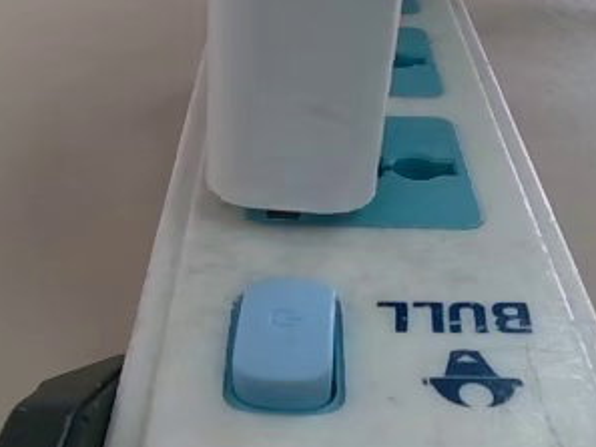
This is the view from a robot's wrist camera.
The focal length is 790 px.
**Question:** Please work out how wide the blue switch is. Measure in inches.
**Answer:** 0.5 inches.

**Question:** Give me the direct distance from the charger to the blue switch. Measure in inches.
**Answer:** 1.4 inches.

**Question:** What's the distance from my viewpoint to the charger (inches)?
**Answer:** 3.5 inches.

